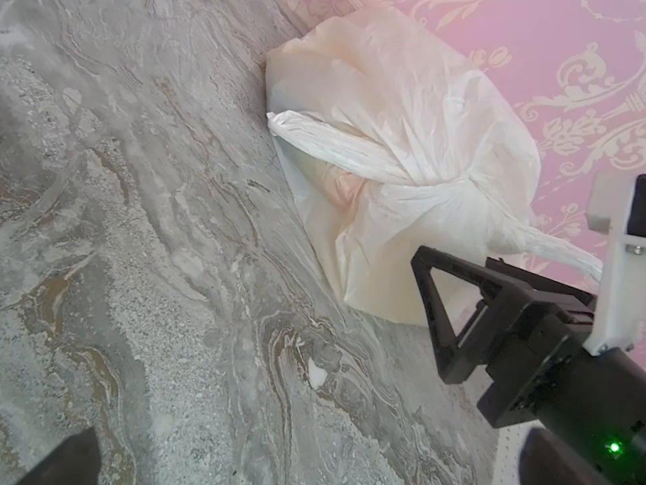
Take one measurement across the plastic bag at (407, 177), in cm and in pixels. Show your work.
True size: about 19.1 cm
Edge pixels: (307, 232), (518, 118)
Apparent size = sqrt((518 - 307)^2 + (232 - 118)^2) = 240 px
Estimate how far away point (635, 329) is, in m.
0.24
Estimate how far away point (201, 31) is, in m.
0.39
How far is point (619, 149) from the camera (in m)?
0.54
